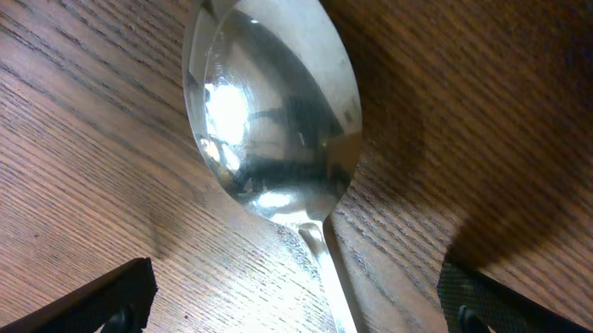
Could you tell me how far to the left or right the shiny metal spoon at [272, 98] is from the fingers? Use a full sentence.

The off-center distance of the shiny metal spoon from the gripper centerline is 0.2 inches left.

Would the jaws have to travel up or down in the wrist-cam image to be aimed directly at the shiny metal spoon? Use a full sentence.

In the gripper's camera frame, the direction toward the shiny metal spoon is up.

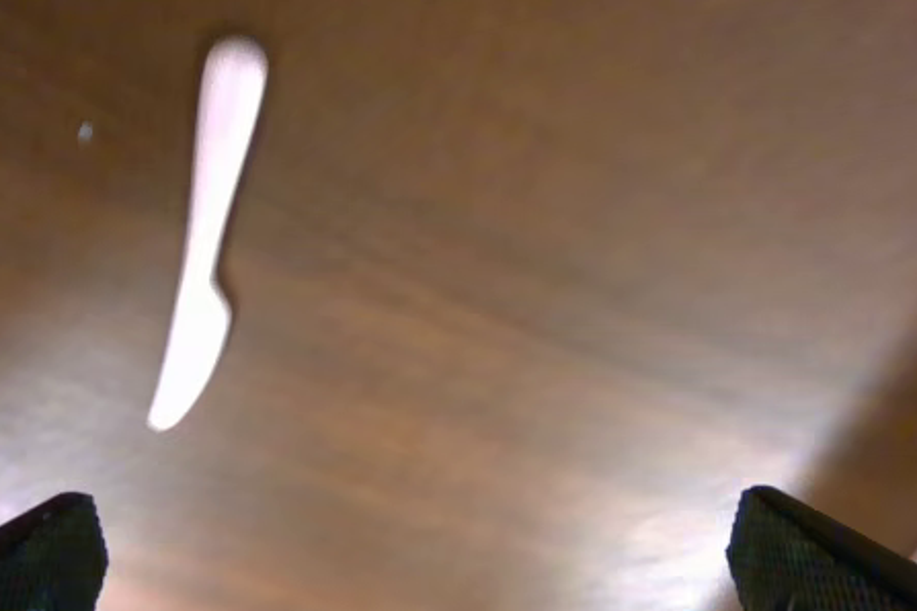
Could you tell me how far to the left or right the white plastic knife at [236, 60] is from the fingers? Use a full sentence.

The off-center distance of the white plastic knife from the gripper centerline is 2.6 inches left.

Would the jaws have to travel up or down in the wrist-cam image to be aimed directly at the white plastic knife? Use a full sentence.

In the gripper's camera frame, the direction toward the white plastic knife is up.

